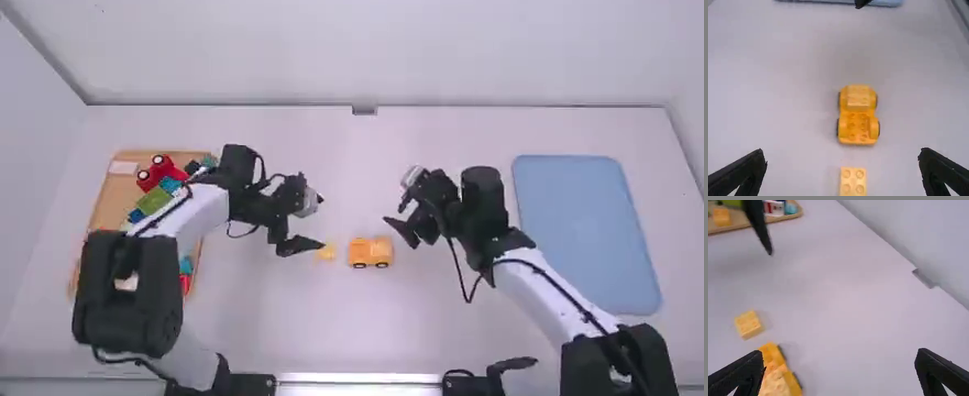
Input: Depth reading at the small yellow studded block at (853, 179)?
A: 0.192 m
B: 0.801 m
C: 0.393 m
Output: A: 0.192 m
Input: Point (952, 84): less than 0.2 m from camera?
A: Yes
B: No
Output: B: No
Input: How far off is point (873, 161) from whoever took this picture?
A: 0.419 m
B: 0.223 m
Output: B: 0.223 m
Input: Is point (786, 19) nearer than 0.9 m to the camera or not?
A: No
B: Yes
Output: B: Yes
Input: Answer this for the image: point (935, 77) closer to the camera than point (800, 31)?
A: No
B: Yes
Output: B: Yes
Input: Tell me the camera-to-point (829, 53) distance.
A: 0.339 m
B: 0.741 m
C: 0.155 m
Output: A: 0.339 m
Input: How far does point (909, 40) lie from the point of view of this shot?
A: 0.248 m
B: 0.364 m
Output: B: 0.364 m
